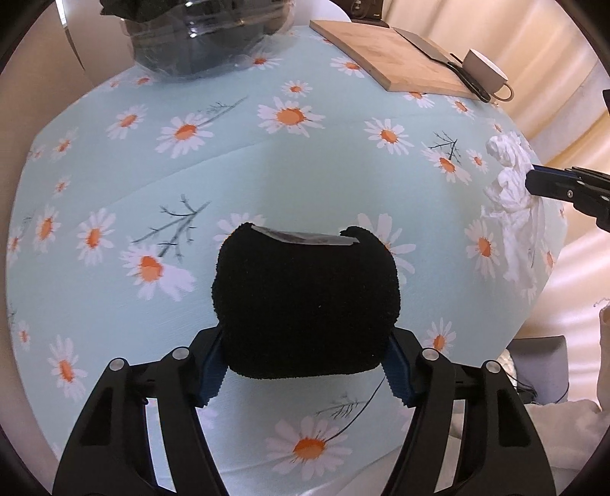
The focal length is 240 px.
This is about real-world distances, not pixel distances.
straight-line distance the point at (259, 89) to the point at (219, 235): 176 mm.
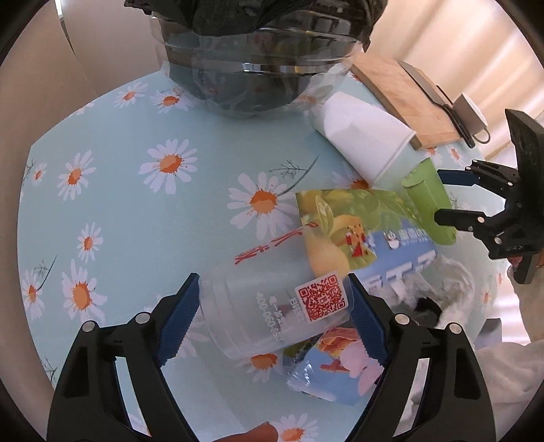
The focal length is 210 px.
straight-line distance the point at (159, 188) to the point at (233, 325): 141 mm.
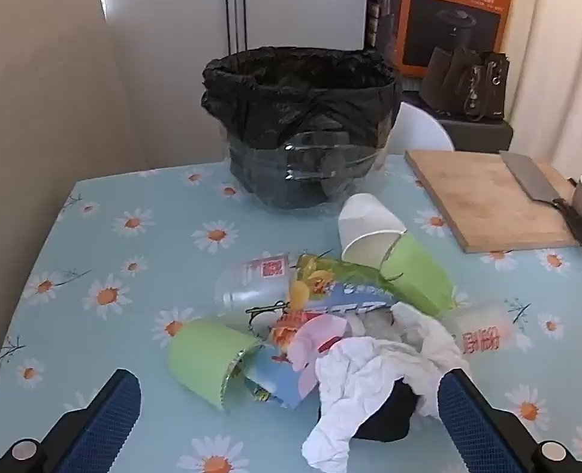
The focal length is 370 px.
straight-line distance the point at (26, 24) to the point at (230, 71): 390 mm.
